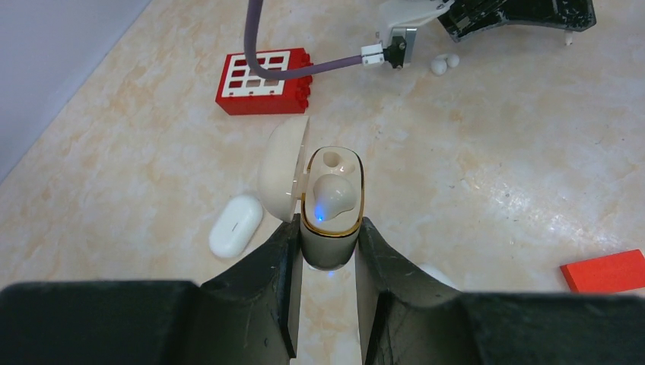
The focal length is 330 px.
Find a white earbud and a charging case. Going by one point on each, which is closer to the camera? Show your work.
White earbud: pixel (446, 60), depth ≈ 33.1 cm
Charging case: pixel (287, 180), depth ≈ 10.9 cm
Depths: 10.9 < 33.1
Closer: charging case
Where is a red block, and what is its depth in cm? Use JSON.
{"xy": [249, 95], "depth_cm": 35.1}
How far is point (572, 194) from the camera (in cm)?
27.0
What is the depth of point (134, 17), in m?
0.516
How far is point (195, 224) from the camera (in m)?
0.356
